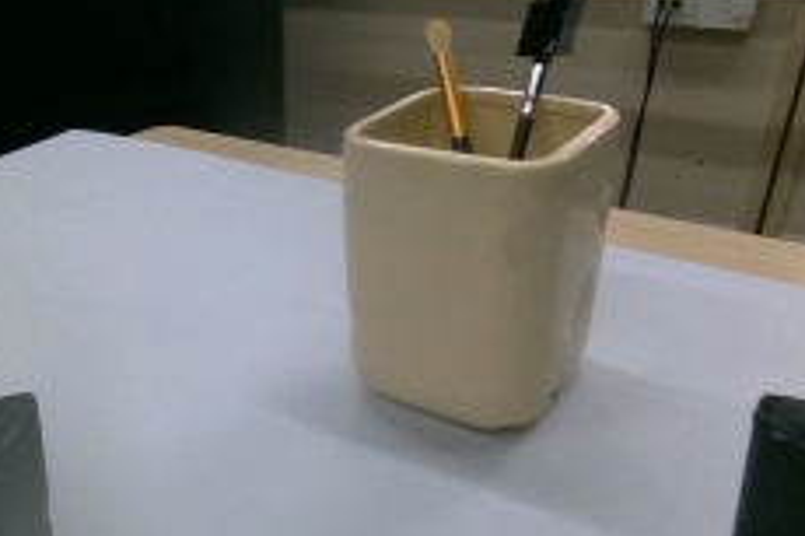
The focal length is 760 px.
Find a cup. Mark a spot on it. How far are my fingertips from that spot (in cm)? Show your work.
Where the fingertips would meet: pixel (384, 417), depth ≈ 11.2 cm
Cup: pixel (470, 225), depth ≈ 24.9 cm
Ahead = object depth - fingertip depth = 24.9 - 11.2 = 13.7 cm
Right of the fingertips ≈ 3.9 cm
Down from the fingertips ≈ -5.5 cm
Distance = √(ahead² + right² + down²) = √(13.7² + 3.9² + (-5.5)²) = 15.3 cm
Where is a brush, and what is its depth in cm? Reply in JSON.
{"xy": [551, 29], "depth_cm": 28.6}
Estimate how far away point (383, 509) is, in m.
0.27
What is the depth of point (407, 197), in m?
0.26
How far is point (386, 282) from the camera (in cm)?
28.2
